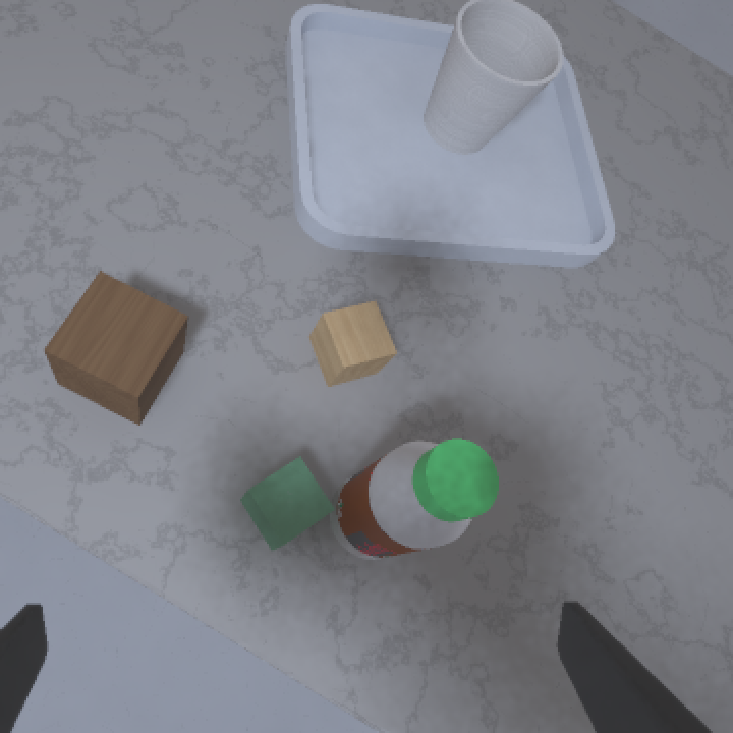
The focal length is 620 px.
Operator: How much approach distance remains between the fingertips and the block at column 117, row 347? Report lengths in cm.
Robot: 18.5
Operator: In the left-right direction, how far is the block at column 286, row 503 from the fingers? Report lengths in cm. Positive means right.
Robot: -0.8
Operator: sideways and vertical correction to aim the gripper at the cup? Report lengths in cm. Positive means right and down.
Robot: 10.9, -12.8
Operator: Under 17 cm from my fingertips to the tray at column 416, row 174? True or false?
Robot: false
Operator: Robot, is the bottle under 6 cm from your finger tips? True or false?
Robot: false
Operator: Please estimate how far the cube at column 351, row 343 lies ahead of the gripper tips along its pointing axis. Report lengths in cm.
Robot: 22.9
